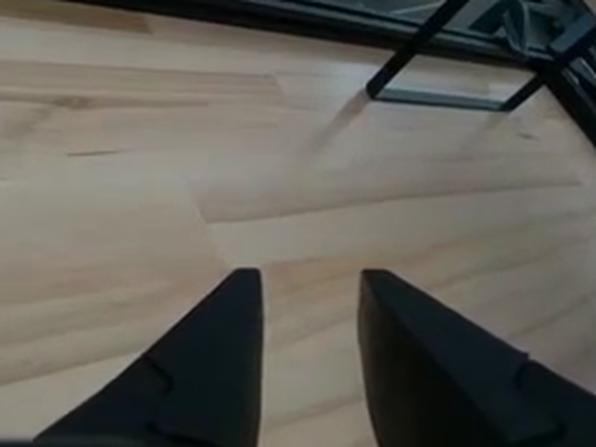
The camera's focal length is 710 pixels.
Straight-line distance, pixel (9, 31) to pixel (42, 272)? Measure in m. Answer: It comes to 0.123 meters.
Tell me how far into the scene pixel (283, 399) sits, measured from the camera. Measure in m. Answer: The depth is 0.278 meters.
Is pixel (454, 371) or is pixel (174, 40) the farther one from the camera? Answer: Pixel (174, 40) is more distant.
Looking at this photo, what's the depth of pixel (485, 154)? Measure in m. Answer: Maybe 0.531 meters.
At what distance from the camera does pixel (33, 294) appear? Measure in m. Answer: Estimated at 0.236 meters.
